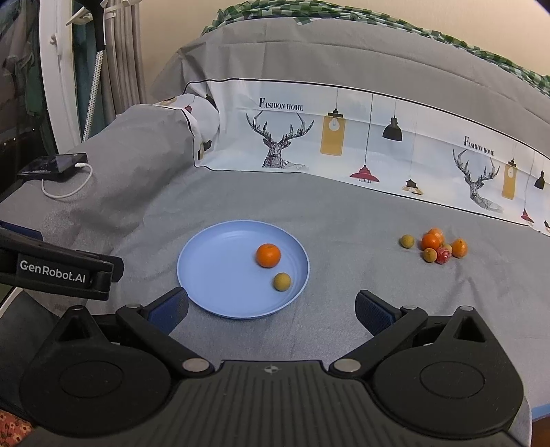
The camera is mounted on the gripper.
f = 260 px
Q: From the spot at pixel [352, 253], how far is the spot at pixel [459, 76]? Report lengths in cm. Roughly is fine. Number only.
A: 64
Q: I'd like to know the distance between the spot at pixel [449, 97] and the spot at pixel [371, 236]. Report lengths in cm. Roughly is fine. Number only.
A: 51
Q: Depth estimate for the spot at pixel [321, 76], please. Report lengths in cm. Roughly is fine. Number only.
A: 61
Q: Where along the depth axis is the spot at pixel [459, 76], counting from the camera? Report lengths in cm. Roughly is fine. Number only.
A: 50
Q: How far does the camera sit from the spot at pixel [391, 83]? Report lengths in cm. Roughly is fine. Number only.
A: 57
Q: Determine whether the spot at pixel [352, 253] is located at a distance greater than 22 cm from the camera.
A: yep
